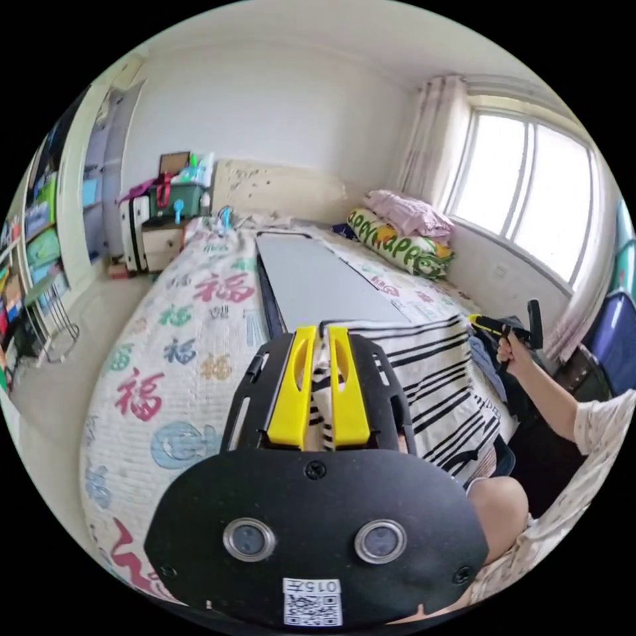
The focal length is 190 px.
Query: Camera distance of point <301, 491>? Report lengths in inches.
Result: Estimated at 1.6 inches.
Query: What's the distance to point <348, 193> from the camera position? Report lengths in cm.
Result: Roughly 235.4 centimetres.
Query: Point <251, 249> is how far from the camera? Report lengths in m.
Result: 1.231 metres, roughly.
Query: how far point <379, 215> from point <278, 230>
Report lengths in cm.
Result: Straight line: 120.0 centimetres.
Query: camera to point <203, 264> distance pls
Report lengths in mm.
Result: I'd say 936 millimetres.
